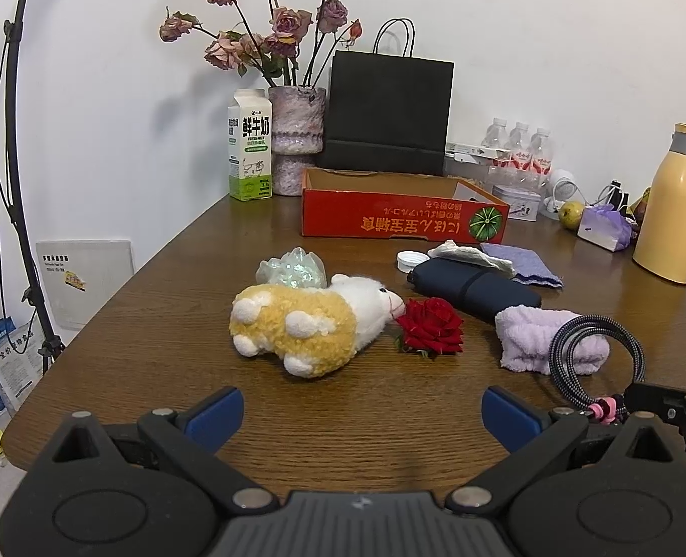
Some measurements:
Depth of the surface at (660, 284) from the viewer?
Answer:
Roughly 19.5 in
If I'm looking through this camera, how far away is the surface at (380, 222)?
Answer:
Roughly 21.3 in
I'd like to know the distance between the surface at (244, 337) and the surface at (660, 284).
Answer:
Roughly 26.9 in
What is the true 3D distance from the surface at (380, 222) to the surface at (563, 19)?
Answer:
Roughly 31.3 in
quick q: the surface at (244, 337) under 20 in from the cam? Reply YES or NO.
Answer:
YES
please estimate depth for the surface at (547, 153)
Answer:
Roughly 31.4 in
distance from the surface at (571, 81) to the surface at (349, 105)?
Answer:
Roughly 23.6 in
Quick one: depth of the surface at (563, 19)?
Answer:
Roughly 26.3 in
